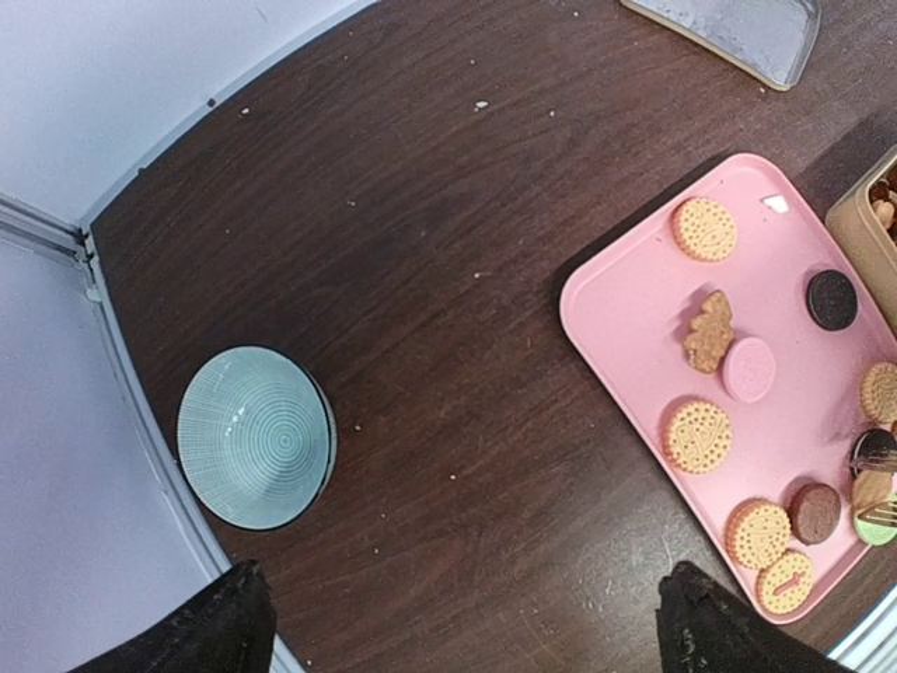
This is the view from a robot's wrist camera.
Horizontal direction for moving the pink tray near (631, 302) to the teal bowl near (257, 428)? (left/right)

left

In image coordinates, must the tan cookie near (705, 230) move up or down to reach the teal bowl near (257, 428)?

down

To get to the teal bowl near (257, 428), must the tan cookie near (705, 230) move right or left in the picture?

left

